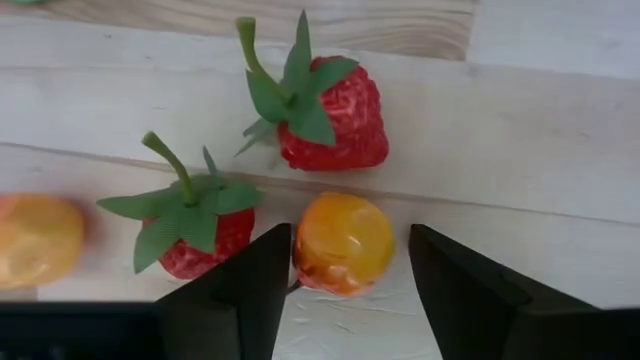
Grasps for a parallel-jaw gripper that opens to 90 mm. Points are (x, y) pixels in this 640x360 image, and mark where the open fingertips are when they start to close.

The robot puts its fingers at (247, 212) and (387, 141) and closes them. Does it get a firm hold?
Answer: No

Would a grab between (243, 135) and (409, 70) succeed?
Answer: Yes

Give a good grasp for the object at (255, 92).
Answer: [[242, 130], [408, 68]]

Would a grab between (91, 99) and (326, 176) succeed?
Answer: No

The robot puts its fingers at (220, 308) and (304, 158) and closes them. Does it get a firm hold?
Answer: No

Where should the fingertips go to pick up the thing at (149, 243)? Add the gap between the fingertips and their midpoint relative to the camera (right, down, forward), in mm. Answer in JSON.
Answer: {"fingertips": [[163, 280], [230, 120]], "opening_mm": 61, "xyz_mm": [-42, 8, 107]}

